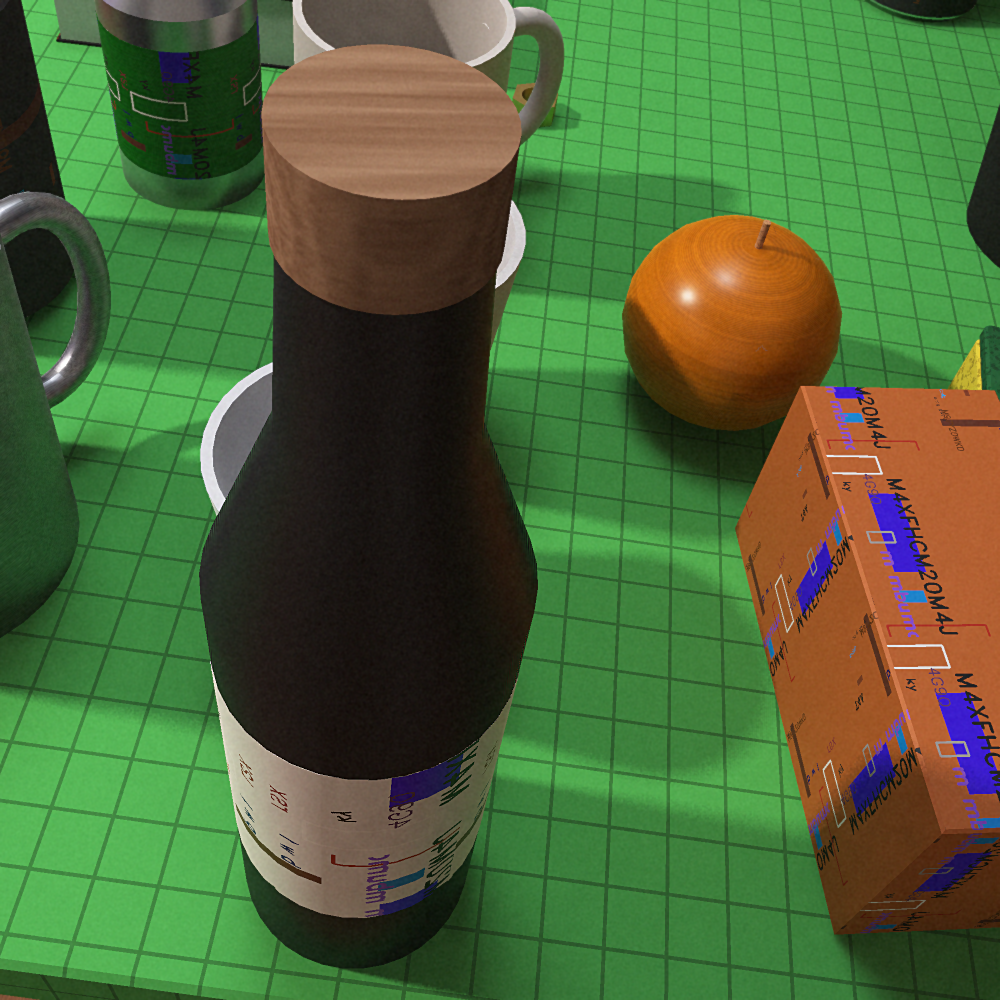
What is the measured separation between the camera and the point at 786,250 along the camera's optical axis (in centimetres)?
38.7

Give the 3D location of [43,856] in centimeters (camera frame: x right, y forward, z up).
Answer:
(-12.0, 30.7, -9.4)

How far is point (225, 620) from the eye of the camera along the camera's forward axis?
7.57 inches

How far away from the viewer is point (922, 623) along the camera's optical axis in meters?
0.295

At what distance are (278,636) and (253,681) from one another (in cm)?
1.2

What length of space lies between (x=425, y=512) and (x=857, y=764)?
0.597 feet

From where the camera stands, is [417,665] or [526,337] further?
[526,337]

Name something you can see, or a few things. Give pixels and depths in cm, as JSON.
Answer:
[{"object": "box", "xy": [887, 645], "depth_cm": 29.0}]

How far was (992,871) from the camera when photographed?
0.285 meters

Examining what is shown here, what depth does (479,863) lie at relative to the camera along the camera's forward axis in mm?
319

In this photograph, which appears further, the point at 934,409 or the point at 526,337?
the point at 526,337

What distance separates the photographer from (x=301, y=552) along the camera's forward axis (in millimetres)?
175

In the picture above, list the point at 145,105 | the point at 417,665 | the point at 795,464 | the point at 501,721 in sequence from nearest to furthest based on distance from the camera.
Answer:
the point at 417,665 < the point at 501,721 < the point at 795,464 < the point at 145,105

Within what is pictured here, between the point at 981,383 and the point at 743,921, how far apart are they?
0.686 ft

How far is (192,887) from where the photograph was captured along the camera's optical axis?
1.005 feet

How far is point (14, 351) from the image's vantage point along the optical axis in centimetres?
29.5

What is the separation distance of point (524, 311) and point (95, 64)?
0.772 feet

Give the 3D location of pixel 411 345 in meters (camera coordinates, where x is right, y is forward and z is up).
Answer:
(-0.011, 0.145, 0.019)
